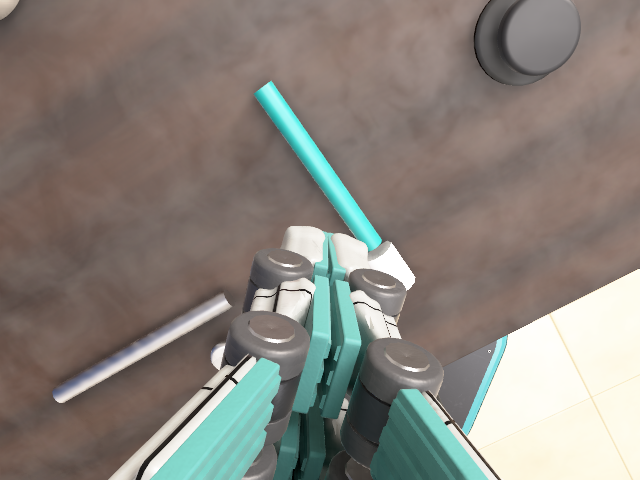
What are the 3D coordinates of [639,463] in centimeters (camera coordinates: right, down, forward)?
(95.5, 66.8, 153.1)

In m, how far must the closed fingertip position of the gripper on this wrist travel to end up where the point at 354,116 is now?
0.263

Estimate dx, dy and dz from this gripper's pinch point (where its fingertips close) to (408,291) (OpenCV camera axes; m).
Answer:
(0.078, 0.019, 0.285)

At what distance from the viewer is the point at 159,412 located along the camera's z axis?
46.9 cm

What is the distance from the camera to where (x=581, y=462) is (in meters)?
1.525

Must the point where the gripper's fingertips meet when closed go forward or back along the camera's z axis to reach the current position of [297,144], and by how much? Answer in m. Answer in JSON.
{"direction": "forward", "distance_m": 0.225}

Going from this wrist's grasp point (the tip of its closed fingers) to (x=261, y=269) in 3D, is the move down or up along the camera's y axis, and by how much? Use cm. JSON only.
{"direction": "up", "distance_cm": 1.8}

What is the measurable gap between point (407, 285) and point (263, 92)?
0.603ft

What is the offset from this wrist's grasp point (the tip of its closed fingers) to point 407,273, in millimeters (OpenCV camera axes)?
(73, 2, 262)

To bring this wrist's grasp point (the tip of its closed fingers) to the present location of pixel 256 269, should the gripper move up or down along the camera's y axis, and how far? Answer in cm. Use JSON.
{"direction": "up", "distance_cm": 1.8}

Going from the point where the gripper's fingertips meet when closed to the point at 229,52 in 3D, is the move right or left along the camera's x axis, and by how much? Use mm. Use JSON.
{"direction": "left", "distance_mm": 61}

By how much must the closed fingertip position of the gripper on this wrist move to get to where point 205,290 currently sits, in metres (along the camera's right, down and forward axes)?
(-0.092, 0.017, 0.281)

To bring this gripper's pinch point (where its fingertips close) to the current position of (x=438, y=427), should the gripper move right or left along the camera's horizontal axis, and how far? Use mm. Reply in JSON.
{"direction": "right", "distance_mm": 21}

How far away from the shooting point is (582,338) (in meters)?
1.378

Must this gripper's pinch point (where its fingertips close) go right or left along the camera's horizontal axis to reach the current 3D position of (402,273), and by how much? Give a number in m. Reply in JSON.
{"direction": "right", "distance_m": 0.068}

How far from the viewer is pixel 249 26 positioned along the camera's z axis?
0.358 meters

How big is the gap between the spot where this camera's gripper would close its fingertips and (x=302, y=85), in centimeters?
26.4

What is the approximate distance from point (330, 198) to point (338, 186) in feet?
0.037

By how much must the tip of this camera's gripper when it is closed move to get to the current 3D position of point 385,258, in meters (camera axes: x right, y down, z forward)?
(0.054, -0.010, 0.252)
